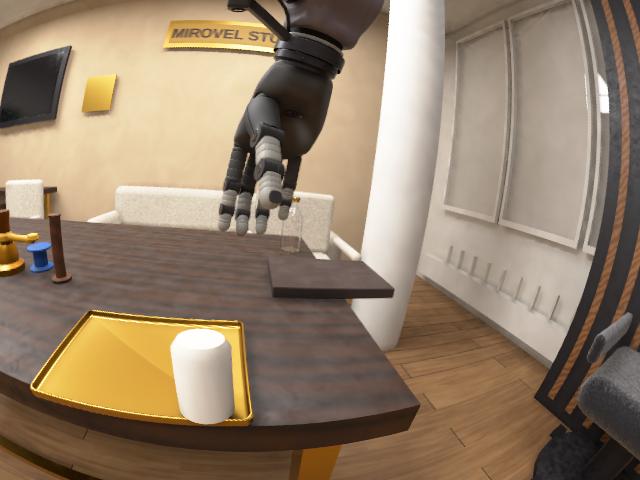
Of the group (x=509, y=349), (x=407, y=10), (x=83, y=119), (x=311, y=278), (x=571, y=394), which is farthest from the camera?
(x=83, y=119)

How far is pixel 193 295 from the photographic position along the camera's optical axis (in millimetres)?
533

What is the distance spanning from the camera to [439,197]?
297.7 centimetres

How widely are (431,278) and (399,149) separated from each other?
74.39 inches

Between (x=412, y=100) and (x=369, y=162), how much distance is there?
1546mm

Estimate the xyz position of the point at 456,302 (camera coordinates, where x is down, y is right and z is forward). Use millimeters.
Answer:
(652, 1424, 2565)

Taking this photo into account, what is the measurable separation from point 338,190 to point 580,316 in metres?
2.447

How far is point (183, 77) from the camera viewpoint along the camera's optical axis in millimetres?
2186

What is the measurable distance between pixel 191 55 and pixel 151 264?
2.598m

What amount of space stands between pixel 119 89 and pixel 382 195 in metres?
2.842

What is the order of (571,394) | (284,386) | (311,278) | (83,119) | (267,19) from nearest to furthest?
(267,19) < (284,386) < (311,278) < (571,394) < (83,119)

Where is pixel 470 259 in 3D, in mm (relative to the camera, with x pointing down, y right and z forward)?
(194, 1496, 2437)

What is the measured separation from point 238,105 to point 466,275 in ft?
9.077

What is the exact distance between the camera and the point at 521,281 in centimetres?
174.9

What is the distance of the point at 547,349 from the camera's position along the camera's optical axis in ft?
4.436

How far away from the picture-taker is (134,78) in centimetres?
203.9

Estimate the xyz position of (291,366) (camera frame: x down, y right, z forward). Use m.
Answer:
(0.186, -0.042, 0.372)

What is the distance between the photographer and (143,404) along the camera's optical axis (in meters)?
0.234

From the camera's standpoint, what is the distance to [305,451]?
0.376 m

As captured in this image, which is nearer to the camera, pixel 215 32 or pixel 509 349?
pixel 509 349

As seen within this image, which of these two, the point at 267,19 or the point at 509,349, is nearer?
the point at 267,19

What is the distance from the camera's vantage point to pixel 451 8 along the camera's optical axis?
6.548 feet

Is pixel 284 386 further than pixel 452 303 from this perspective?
No
